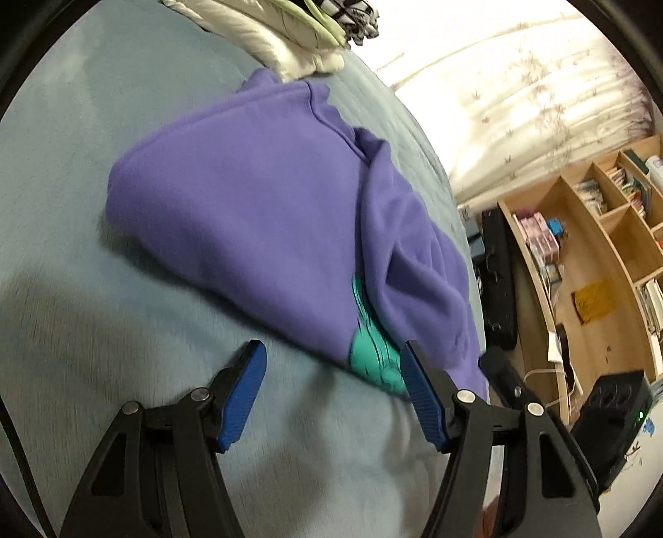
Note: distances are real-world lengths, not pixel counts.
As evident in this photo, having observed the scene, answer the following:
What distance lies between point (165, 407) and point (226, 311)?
5.5cm

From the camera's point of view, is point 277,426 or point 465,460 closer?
point 465,460

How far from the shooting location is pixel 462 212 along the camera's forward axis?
1414mm

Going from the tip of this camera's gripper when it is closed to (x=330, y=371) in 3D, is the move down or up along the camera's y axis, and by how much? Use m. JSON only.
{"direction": "down", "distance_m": 0.022}

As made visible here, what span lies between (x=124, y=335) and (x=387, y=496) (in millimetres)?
215

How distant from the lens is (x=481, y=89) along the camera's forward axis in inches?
34.30

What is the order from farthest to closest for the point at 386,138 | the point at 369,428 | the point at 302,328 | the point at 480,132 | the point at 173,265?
the point at 480,132, the point at 386,138, the point at 369,428, the point at 302,328, the point at 173,265

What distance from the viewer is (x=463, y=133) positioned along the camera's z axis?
3.733ft

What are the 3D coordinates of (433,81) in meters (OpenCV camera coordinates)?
(0.530, -1.020, 0.929)

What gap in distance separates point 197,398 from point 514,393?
0.19 meters

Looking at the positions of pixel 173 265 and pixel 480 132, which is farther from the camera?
pixel 480 132

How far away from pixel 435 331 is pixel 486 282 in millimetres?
1143

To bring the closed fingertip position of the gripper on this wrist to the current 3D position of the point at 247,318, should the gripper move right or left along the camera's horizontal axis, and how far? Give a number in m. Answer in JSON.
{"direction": "left", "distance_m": 0.040}

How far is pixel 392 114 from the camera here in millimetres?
696

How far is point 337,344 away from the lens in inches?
5.68

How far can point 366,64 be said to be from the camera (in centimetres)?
92.9

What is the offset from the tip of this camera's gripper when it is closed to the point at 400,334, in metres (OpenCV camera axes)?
(0.054, 0.006, 0.055)

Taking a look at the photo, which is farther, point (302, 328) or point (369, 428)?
point (369, 428)

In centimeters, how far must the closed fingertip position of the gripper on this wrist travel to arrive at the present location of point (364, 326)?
4.3

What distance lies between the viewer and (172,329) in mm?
88

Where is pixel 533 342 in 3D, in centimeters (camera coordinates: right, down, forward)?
(100.8, 30.9, 94.0)

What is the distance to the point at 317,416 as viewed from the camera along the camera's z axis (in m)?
0.13

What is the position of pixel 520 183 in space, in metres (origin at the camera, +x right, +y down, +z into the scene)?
(1.165, -0.595, 1.154)

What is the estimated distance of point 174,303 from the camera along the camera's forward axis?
0.09 m

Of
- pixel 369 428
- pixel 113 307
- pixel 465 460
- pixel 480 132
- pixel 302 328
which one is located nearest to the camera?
pixel 465 460

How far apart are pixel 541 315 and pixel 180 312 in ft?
4.36
